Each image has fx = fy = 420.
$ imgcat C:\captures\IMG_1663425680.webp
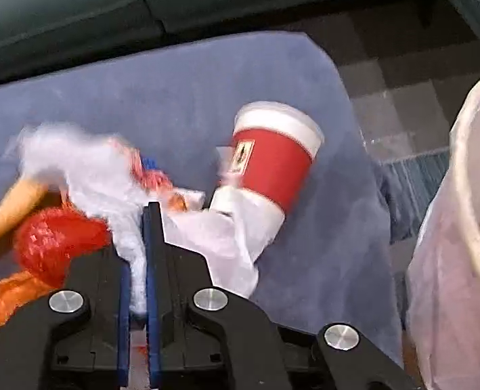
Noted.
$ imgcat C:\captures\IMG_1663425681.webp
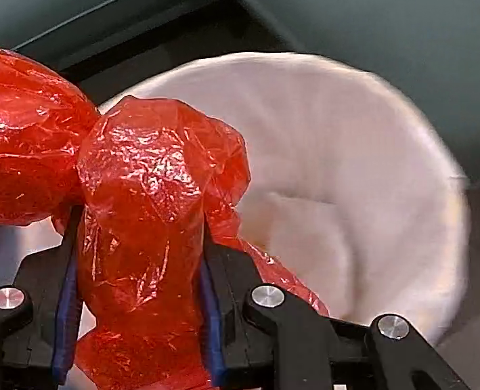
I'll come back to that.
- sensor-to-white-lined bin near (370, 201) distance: 30.5 cm
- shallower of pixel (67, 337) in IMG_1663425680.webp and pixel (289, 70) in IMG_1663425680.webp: pixel (67, 337) in IMG_1663425680.webp
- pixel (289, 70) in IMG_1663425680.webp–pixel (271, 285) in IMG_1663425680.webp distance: 22.3 cm
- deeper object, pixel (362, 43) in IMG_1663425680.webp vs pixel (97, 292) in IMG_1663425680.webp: pixel (362, 43) in IMG_1663425680.webp
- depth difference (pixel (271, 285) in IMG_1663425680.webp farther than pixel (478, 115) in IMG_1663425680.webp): 5.6 cm
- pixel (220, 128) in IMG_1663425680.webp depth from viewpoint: 38.8 cm
